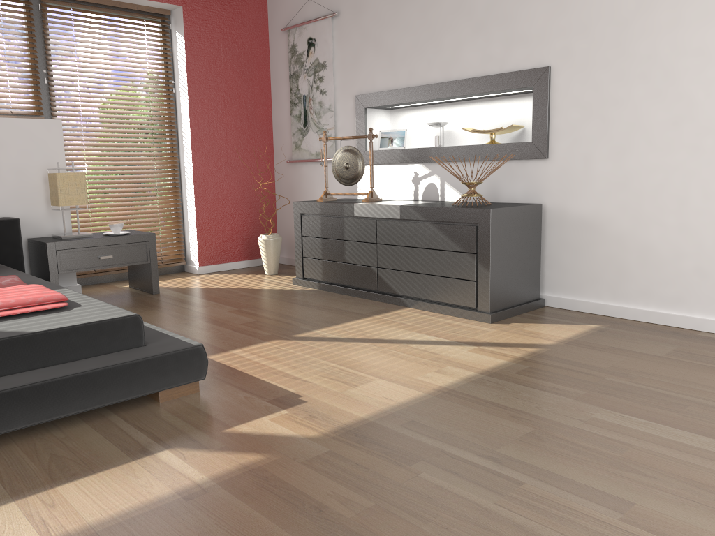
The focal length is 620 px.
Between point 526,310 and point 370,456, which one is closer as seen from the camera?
point 370,456

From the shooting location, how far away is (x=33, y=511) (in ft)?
5.05

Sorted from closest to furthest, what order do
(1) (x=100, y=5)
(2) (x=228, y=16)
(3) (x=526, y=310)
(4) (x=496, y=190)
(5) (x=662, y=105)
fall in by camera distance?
(5) (x=662, y=105) < (3) (x=526, y=310) < (4) (x=496, y=190) < (1) (x=100, y=5) < (2) (x=228, y=16)

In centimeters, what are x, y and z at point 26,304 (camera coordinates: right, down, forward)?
(-126, 14, 235)

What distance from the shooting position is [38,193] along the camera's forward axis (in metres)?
4.13

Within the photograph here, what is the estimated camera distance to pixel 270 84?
213 inches

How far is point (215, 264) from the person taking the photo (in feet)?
17.1

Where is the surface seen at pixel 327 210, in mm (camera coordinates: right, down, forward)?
(-205, -389, 4180)

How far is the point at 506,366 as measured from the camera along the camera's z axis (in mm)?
2579

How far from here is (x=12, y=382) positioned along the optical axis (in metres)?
1.94

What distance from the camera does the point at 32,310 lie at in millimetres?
2316

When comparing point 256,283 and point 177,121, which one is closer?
point 256,283

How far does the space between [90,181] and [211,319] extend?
1877mm

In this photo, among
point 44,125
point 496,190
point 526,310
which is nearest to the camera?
point 526,310

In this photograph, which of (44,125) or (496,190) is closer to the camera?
(496,190)

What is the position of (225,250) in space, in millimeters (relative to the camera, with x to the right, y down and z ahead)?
(-1119, -151, 5263)

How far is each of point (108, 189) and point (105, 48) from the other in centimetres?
104

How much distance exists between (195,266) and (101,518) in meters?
3.72

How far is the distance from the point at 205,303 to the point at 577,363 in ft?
7.68

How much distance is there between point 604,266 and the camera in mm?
3386

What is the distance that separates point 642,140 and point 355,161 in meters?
1.84

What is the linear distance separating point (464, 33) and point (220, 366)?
101 inches

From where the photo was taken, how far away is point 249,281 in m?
4.71
